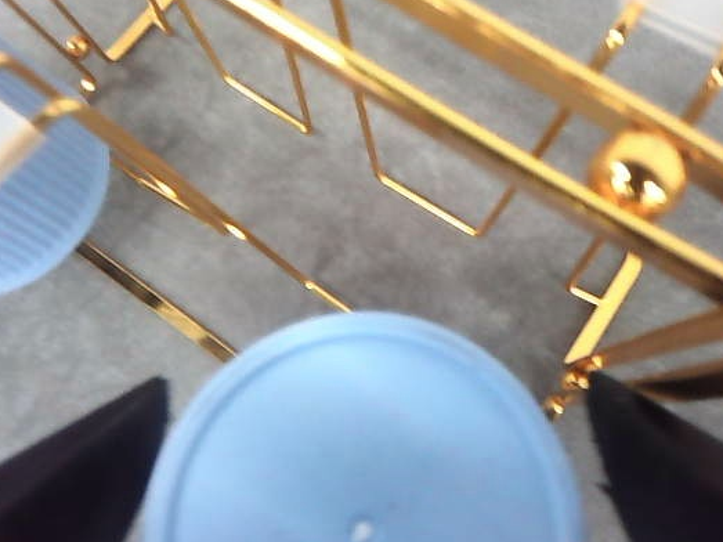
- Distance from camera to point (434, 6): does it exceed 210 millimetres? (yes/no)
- No.
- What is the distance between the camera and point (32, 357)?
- Around 24.6 centimetres.
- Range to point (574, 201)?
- Around 8.1 centimetres.
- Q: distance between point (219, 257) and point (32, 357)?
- Around 8.0 centimetres.
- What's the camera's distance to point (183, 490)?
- Around 8.4 centimetres.
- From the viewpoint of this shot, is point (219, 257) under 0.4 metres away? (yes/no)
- Yes.
